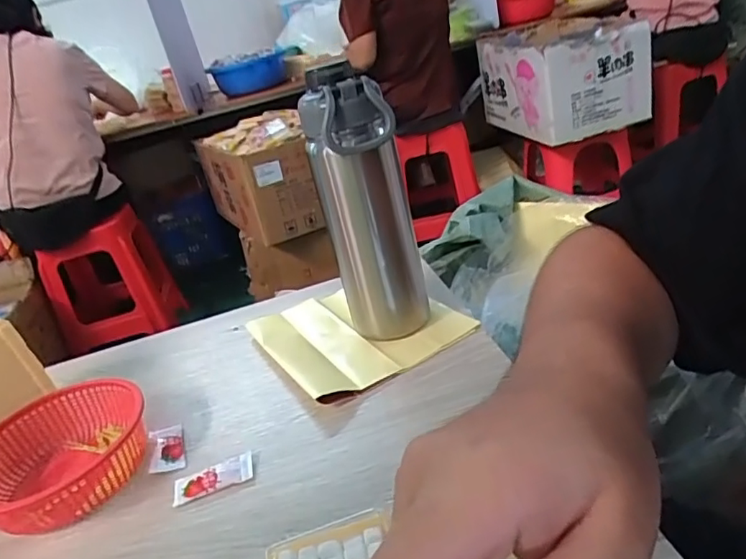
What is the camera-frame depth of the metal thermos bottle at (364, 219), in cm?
48.1
